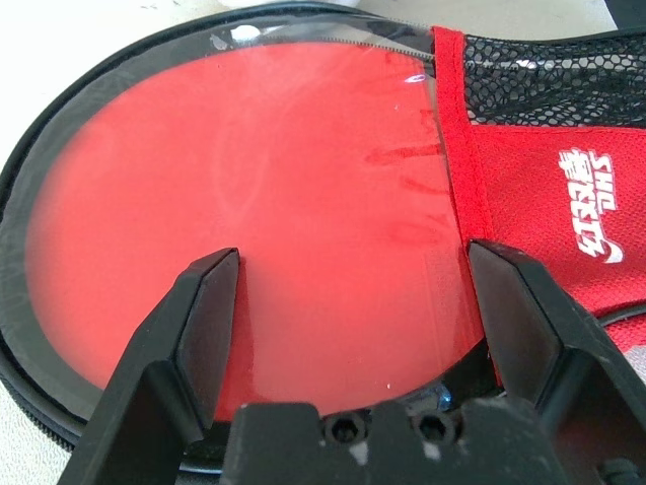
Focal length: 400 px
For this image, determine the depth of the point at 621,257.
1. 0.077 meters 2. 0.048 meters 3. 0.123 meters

3.

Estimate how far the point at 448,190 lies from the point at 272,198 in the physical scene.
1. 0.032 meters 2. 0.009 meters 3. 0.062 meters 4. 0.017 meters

3.

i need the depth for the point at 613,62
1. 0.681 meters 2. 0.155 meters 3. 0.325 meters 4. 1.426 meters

2.

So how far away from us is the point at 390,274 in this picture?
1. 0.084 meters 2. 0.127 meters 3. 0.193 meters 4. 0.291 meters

2.

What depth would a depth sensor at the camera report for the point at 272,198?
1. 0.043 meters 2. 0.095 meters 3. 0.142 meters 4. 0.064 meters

3.

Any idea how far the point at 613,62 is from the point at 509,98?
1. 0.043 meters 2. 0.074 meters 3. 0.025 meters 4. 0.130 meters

1.

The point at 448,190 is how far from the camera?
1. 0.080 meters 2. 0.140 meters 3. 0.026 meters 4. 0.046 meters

2.

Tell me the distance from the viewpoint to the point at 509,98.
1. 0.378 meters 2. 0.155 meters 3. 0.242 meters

2.

